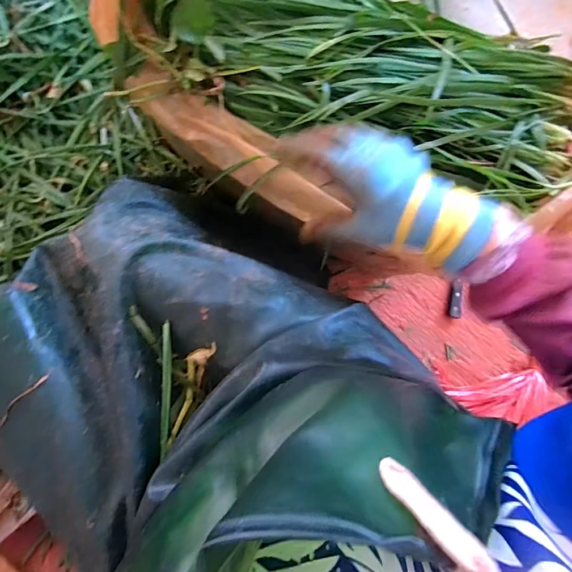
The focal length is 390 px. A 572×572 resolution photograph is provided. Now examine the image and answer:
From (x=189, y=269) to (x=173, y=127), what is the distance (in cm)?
21.0

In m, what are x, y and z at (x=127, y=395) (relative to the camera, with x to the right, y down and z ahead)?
(-0.136, 0.092, 0.350)

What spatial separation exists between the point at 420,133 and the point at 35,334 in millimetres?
427

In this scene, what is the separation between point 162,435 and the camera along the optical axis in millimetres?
367

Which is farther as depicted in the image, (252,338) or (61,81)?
(61,81)

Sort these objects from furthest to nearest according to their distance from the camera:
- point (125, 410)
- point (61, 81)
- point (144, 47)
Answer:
point (61, 81) → point (144, 47) → point (125, 410)

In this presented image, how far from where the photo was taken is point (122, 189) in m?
0.433

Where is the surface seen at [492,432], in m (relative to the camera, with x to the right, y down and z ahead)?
(0.135, 0.093, 0.257)

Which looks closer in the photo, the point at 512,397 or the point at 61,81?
the point at 61,81

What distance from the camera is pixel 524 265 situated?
28.2 cm

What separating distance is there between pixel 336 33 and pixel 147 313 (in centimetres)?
38.0

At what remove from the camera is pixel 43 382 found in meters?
0.356

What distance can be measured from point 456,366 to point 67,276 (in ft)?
2.388

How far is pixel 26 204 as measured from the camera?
0.666m

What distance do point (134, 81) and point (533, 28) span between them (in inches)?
20.10

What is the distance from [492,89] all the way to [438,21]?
0.131 meters

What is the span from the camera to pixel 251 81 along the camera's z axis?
0.440 m

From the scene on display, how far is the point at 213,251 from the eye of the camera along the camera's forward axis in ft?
1.348

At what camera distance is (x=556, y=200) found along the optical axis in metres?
0.368

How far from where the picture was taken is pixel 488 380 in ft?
2.603

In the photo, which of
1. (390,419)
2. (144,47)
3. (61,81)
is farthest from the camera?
(61,81)

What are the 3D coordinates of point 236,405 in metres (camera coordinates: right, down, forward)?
(-0.041, 0.097, 0.335)
